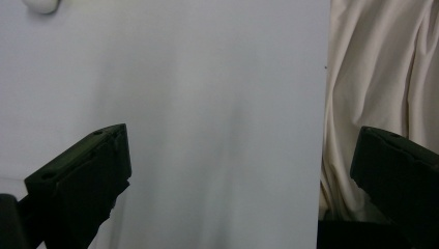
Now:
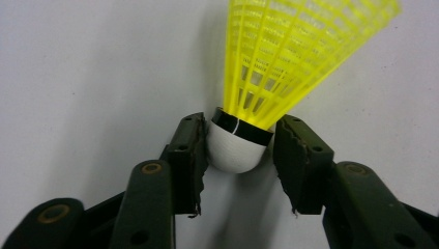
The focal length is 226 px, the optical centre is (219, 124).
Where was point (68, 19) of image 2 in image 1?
out of view
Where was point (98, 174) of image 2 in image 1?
out of view
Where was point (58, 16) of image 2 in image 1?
out of view
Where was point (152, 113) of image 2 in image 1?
out of view
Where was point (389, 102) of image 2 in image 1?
out of view
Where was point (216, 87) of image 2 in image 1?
out of view
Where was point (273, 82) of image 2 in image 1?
out of view
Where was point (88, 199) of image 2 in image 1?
out of view
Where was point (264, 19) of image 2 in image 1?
out of view
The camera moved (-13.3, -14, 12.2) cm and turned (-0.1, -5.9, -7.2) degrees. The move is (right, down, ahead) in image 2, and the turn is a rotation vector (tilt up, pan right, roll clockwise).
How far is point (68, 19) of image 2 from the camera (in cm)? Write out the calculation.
In image 1: out of view, so can't triangulate
Depth ≈ 12.2 cm
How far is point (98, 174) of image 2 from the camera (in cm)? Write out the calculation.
In image 1: out of view, so can't triangulate
Depth ≈ 11.1 cm
